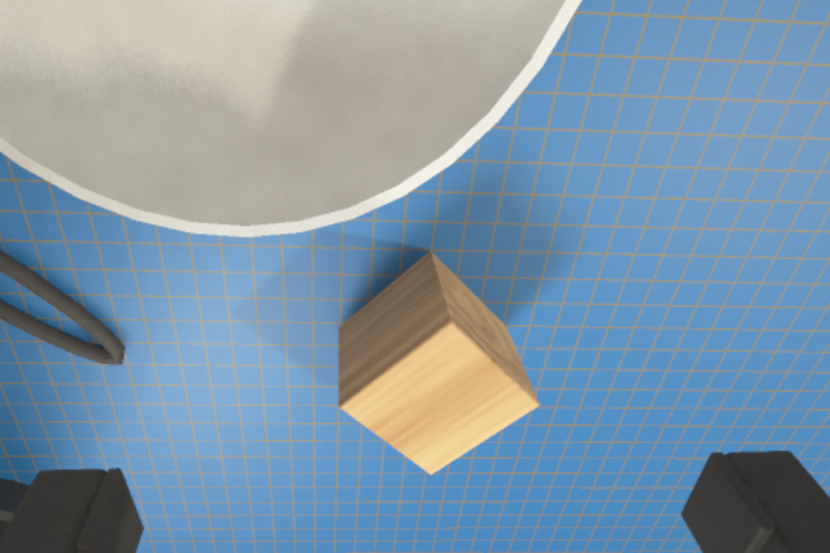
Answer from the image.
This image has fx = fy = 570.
[request] How far must the arm move sideways so the gripper is aligned with the block?
[reply] right by 1.4 cm
[request] How far must the arm move sideways so the gripper is aligned with pixel <130, 13>?
[reply] left by 7.1 cm
[request] How far forward of the tool tip is the block, along the tool axis?
[reply] 7.6 cm
[request] From the fingertips, how far forward (along the gripper axis) is pixel <130, 13>?
[reply] 11.4 cm
